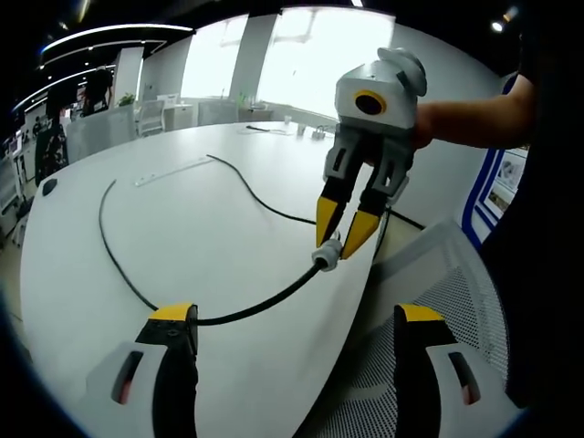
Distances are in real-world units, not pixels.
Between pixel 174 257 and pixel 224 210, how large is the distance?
16.0cm

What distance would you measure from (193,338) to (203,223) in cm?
30.3

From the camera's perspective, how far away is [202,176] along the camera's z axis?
501mm

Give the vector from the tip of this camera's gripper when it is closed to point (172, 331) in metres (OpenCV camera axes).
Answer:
(-0.060, -0.007, -0.050)

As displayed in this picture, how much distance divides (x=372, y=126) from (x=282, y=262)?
9.58 inches

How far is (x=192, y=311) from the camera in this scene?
0.09 m

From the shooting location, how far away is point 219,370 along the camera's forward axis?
15.3 centimetres

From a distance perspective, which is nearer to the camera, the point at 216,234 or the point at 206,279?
the point at 206,279

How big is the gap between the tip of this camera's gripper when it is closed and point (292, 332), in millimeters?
132

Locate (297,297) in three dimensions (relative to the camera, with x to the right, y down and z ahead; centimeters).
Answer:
(0.4, 11.0, 26.5)

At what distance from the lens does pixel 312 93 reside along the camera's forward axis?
88.53 inches

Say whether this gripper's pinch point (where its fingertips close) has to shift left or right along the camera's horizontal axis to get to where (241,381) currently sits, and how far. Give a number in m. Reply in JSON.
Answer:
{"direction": "left", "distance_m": 0.062}

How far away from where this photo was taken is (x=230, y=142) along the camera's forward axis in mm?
837

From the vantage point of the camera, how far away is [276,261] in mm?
314

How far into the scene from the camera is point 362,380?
0.547 ft

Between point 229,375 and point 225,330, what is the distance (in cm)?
5.9

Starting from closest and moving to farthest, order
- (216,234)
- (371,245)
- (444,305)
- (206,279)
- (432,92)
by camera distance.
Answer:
(444,305) → (206,279) → (216,234) → (371,245) → (432,92)

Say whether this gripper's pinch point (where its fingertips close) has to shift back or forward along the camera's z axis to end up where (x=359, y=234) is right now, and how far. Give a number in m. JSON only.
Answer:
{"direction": "forward", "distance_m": 0.050}

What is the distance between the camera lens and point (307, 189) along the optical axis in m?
0.57

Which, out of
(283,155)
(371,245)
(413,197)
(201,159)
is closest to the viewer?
(371,245)

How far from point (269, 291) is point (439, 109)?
1.187 ft

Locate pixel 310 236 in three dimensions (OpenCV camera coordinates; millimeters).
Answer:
(31, 32, 387)

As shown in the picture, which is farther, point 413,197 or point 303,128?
point 413,197

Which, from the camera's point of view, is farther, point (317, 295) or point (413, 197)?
point (413, 197)

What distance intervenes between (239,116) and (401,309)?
116.03 inches

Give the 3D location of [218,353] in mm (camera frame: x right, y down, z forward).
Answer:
(-87, 151, 170)

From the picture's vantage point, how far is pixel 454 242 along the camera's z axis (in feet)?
0.73
